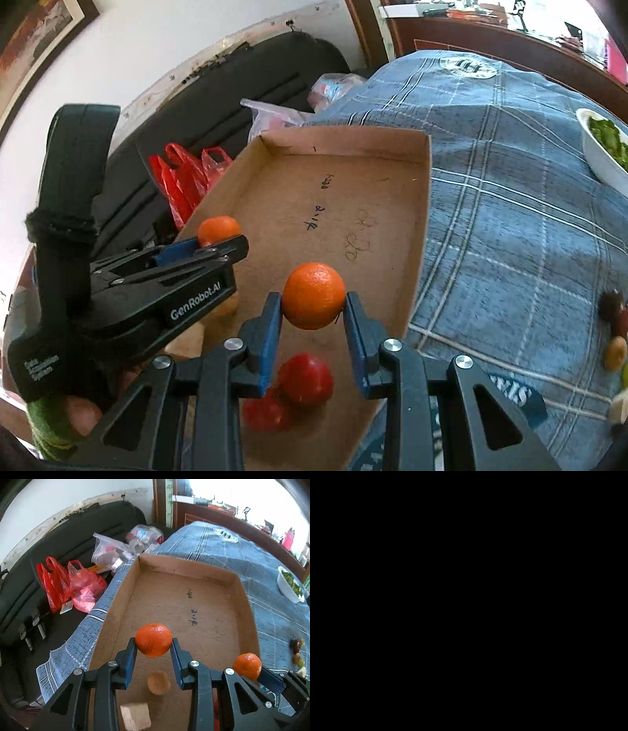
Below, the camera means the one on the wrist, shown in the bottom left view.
Let me know the depth of the tan round fruit at (159, 682). A rough figure will do. Answer: 109 millimetres
Let me know the depth of the shallow cardboard box at (194, 587). A rough figure will do. Answer: 208 millimetres
Let me know the depth of point (59, 618). A rough figure will do. Answer: 576 millimetres
Let me know the depth of point (89, 575). A rough figure will do. Answer: 548 millimetres
Let me know the depth of point (151, 542). A rough figure will do. Answer: 722 millimetres
Let me know the depth of point (223, 553). A rough figure will do. Answer: 295 millimetres
Could you tell me how far apart point (82, 643) and the shallow cardboard box at (194, 587) really are? A rough figure will do. Answer: 205 millimetres
